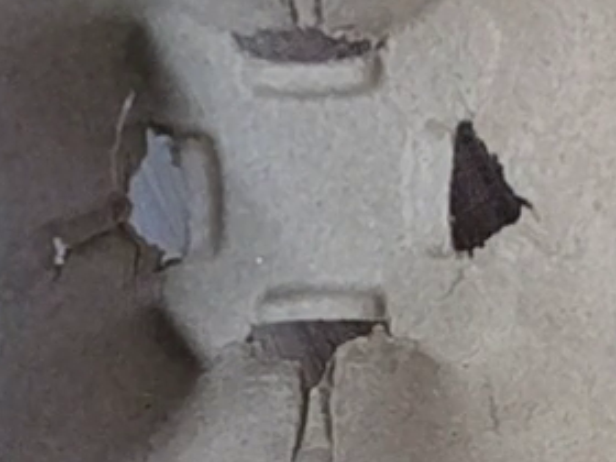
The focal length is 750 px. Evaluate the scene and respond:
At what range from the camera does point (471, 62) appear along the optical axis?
0.331 ft

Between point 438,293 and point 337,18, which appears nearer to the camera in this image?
point 337,18

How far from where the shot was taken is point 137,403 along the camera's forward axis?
10.7 centimetres

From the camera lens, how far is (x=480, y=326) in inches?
4.30

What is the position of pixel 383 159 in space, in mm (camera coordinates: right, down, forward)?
(11, -11, 110)

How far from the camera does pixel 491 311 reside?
0.11 metres

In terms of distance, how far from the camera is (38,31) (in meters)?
0.08

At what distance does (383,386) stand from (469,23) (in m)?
0.05

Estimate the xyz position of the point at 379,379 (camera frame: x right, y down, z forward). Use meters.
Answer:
(0.011, 0.022, 0.110)

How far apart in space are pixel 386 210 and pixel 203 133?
0.03 meters

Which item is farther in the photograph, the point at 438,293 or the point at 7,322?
the point at 438,293

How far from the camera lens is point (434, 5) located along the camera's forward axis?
0.304 ft

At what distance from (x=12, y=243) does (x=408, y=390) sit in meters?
0.06

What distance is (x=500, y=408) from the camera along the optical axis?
102mm

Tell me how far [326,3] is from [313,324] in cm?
5.3

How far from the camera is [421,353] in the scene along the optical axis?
4.53 inches

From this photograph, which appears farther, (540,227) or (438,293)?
(438,293)

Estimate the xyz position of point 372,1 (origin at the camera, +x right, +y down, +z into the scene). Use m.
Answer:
(0.008, -0.028, 0.087)

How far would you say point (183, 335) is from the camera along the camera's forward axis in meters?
0.12

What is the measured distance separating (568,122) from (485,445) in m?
0.04
